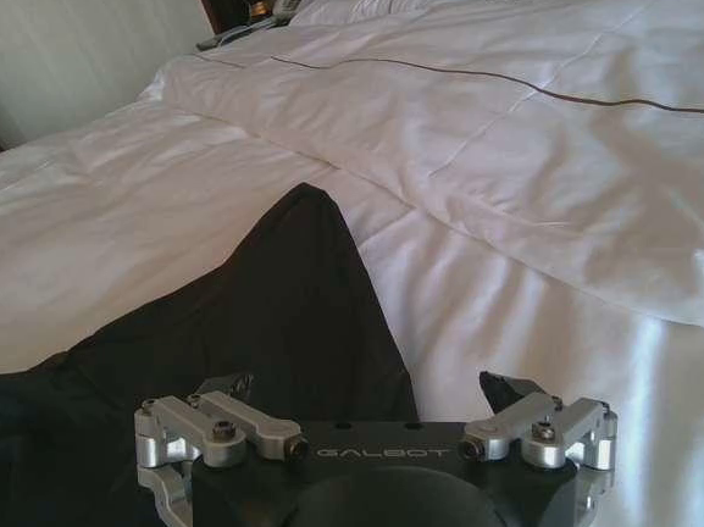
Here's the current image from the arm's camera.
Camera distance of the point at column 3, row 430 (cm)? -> 34.0
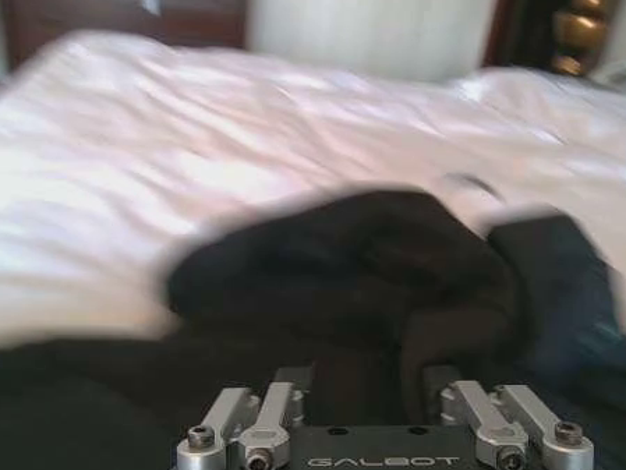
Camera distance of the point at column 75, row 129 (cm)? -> 72.2
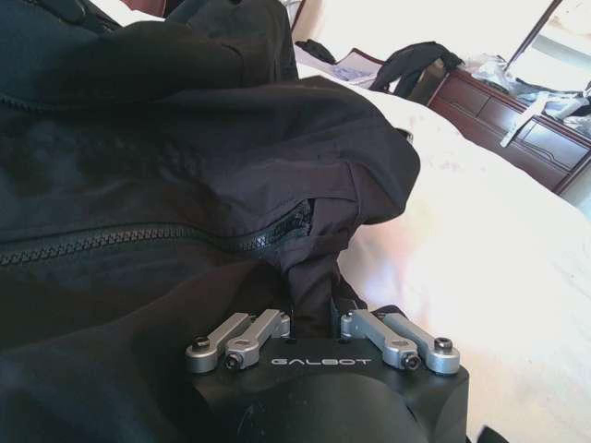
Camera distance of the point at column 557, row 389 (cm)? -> 25.1
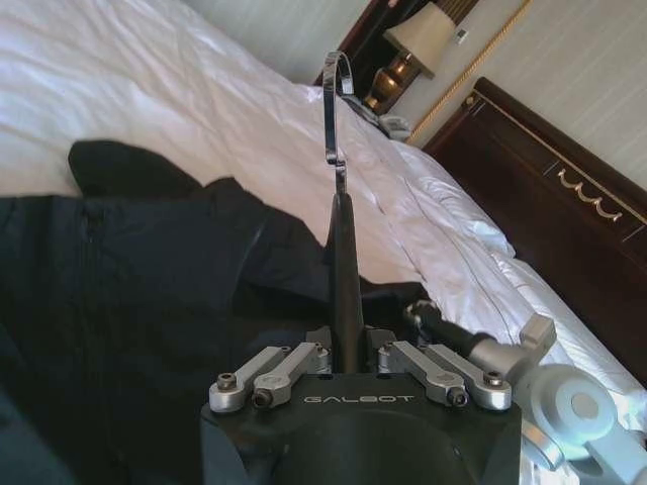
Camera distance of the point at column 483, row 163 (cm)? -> 225.5
